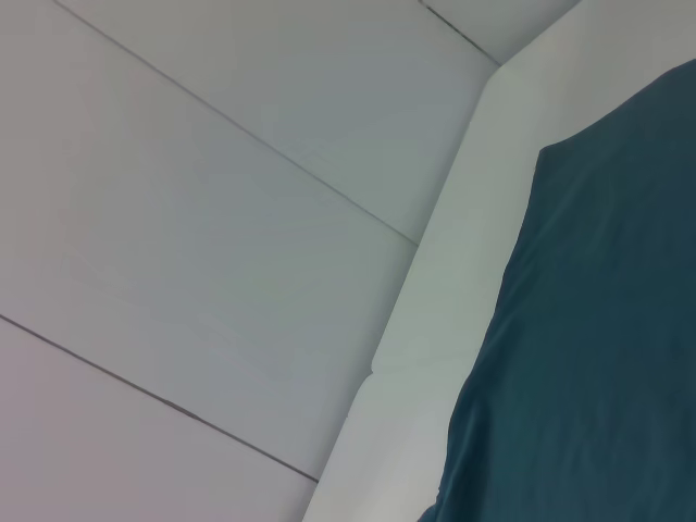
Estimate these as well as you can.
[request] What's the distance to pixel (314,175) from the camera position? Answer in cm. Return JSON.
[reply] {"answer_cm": 95.1}
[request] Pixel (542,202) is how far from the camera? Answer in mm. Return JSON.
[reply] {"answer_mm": 710}
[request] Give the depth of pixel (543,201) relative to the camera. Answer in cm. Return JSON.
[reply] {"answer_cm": 70.9}
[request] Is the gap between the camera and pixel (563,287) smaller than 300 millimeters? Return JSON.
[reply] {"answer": false}
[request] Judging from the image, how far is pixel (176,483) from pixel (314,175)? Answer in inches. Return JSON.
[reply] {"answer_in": 17.7}
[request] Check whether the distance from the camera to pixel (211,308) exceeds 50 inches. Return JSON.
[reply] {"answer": false}
